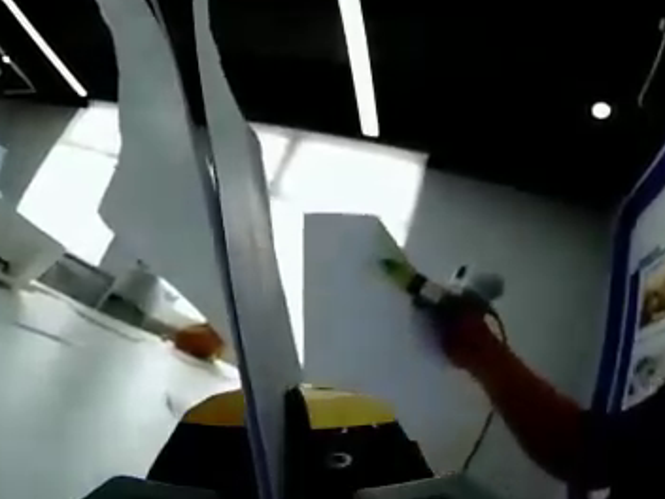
Need depth of the spot at pixel column 76, row 482 from the camera. Measure in centimeters. 17 cm
I'd like to know the distance between the spot at pixel column 76, row 482 and the spot at pixel column 102, row 167. Measure in centimeters. 411 cm
In this image, which is closer: the spot at pixel column 0, row 120 or the spot at pixel column 378, row 61? the spot at pixel column 378, row 61
Would the spot at pixel column 327, row 343 be more than 93 cm from the camera in this shot? Write 1 for yes and 0 for no. 0
How far away does the spot at pixel column 375, row 133 sit from the point where this was shot, in centimeters? 281 cm
What's the camera depth reading for the spot at pixel column 65, row 186, in centimeters? 348 cm
How far does the camera sit from the spot at pixel column 102, row 167, in centimeters? 351 cm
